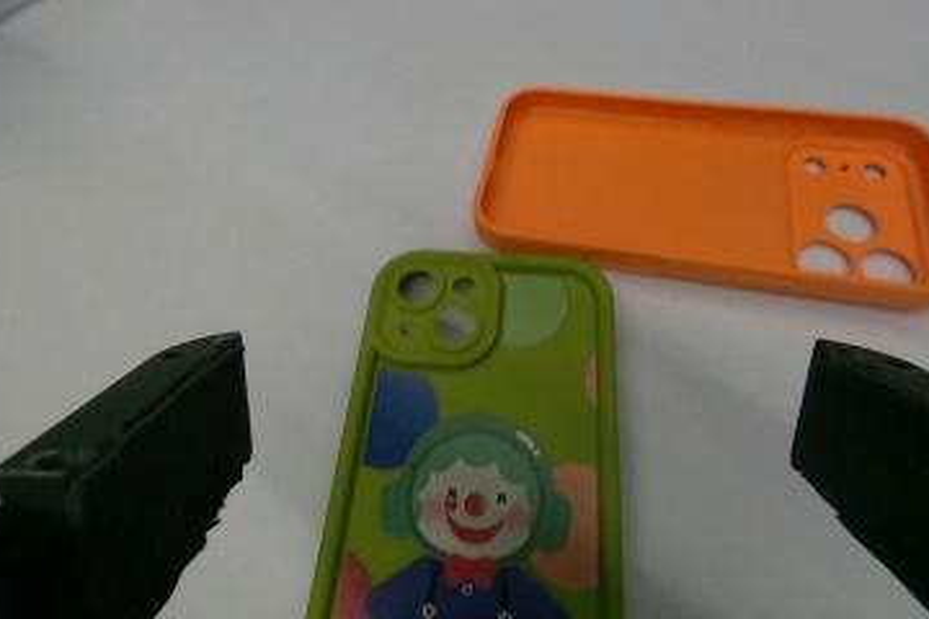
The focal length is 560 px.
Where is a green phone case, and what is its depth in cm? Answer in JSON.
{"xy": [486, 426], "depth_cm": 15.5}
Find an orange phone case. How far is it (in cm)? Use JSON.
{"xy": [718, 194], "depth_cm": 19.9}
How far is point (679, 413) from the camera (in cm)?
16.4
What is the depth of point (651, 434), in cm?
16.1
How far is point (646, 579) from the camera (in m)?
0.143
